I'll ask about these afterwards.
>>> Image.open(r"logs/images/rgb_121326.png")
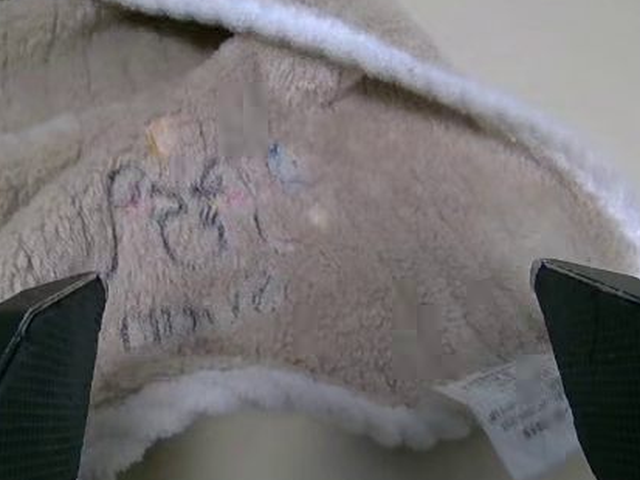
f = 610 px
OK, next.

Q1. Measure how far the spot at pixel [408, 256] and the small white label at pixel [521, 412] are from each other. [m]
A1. From the spot at pixel [408, 256] to the small white label at pixel [521, 412] it is 0.045 m.

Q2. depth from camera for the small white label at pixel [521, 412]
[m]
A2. Measured from the camera, the small white label at pixel [521, 412] is 0.119 m away.

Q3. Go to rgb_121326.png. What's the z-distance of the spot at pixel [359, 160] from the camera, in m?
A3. The depth of the spot at pixel [359, 160] is 0.166 m.

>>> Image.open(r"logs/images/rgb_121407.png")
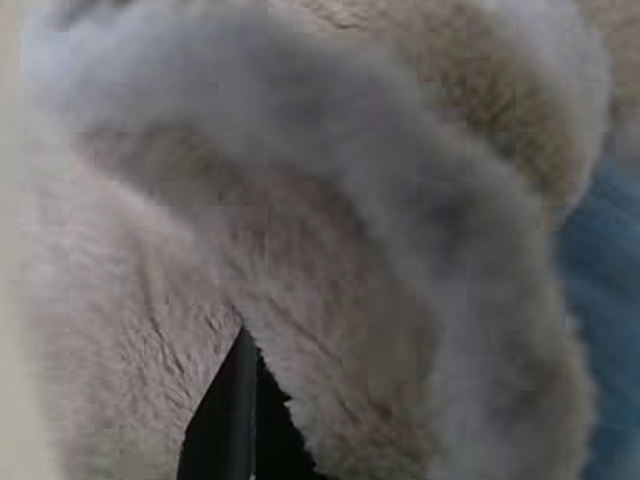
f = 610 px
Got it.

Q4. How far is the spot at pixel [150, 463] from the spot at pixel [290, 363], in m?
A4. Taking depth into account, the spot at pixel [150, 463] and the spot at pixel [290, 363] are 0.040 m apart.

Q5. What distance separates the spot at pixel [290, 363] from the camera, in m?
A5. Looking through the camera, the spot at pixel [290, 363] is about 0.067 m away.

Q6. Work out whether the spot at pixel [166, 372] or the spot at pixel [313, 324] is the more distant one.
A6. Comparing how far the spot at pixel [166, 372] and the spot at pixel [313, 324] are from the camera, the farther is the spot at pixel [166, 372].

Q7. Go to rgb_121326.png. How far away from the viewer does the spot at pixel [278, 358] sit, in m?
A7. The z-distance from the camera to the spot at pixel [278, 358] is 0.127 m.

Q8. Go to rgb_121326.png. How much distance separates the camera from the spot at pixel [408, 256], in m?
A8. In camera coordinates, the spot at pixel [408, 256] has a depth of 0.149 m.

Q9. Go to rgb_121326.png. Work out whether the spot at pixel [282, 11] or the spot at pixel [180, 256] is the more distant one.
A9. Comparing the spot at pixel [282, 11] with the spot at pixel [180, 256], the object at greater depth is the spot at pixel [282, 11].

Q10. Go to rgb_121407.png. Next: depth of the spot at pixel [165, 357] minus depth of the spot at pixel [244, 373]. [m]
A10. The distance from the camera to the spot at pixel [165, 357] exceeds that to the spot at pixel [244, 373] by 0.025 m.

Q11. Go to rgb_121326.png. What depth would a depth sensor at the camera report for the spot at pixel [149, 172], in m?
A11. Relative to the camera, the spot at pixel [149, 172] sits at a depth of 0.141 m.

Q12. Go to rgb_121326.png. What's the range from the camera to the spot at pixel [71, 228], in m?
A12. The spot at pixel [71, 228] is at a depth of 0.124 m.

